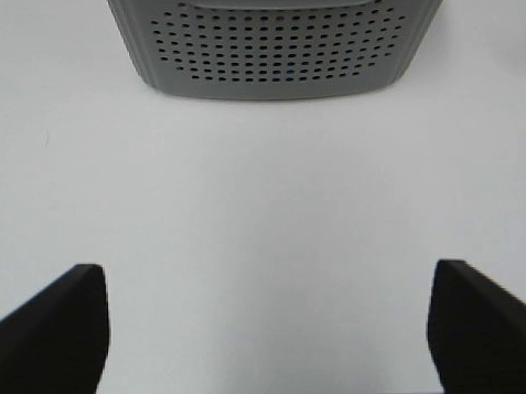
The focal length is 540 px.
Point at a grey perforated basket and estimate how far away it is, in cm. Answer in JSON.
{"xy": [200, 44], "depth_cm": 37.5}
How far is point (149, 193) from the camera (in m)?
0.41
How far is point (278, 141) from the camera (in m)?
0.43
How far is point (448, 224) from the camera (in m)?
0.41
